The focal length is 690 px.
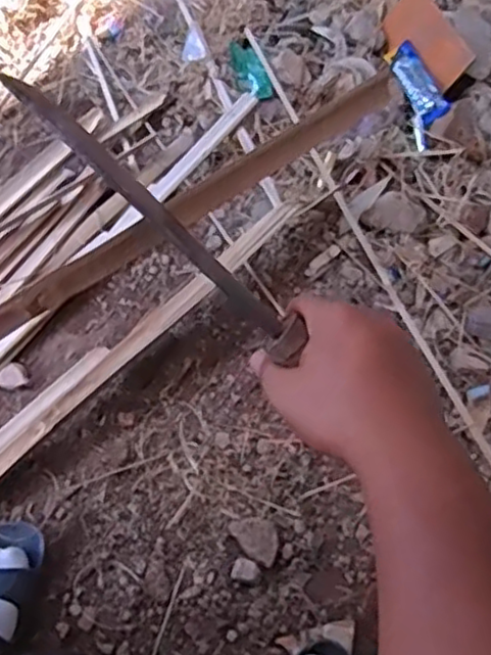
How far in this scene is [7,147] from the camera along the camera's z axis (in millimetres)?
1069

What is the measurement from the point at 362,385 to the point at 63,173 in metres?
0.77

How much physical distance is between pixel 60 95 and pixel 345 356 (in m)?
0.90

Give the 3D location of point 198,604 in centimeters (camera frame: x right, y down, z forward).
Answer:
(-5.2, 30.6, 76.8)

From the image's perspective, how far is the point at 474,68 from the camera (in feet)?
3.61

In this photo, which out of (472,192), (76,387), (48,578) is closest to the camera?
(48,578)

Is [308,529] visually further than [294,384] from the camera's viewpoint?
Yes

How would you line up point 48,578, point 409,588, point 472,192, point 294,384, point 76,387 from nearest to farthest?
point 409,588 < point 294,384 < point 48,578 < point 76,387 < point 472,192

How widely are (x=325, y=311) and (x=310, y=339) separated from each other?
0.063 ft

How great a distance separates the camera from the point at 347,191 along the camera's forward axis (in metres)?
1.04

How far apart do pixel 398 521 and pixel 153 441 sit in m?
0.55

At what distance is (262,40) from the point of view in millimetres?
1130

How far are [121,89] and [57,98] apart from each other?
10.4cm

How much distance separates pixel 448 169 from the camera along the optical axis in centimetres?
104.0

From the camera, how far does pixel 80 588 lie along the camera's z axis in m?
0.76

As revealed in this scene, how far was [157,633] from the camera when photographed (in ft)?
2.46

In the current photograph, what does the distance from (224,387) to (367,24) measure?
2.275 ft

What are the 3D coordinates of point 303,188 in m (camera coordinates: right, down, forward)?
(0.088, -0.210, 1.040)

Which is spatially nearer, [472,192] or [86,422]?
[86,422]

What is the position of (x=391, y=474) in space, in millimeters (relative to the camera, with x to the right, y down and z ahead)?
(73, 74, 349)

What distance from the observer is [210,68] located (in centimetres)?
110.9

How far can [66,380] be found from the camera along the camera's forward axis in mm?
863

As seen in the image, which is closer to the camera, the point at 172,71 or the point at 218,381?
the point at 218,381
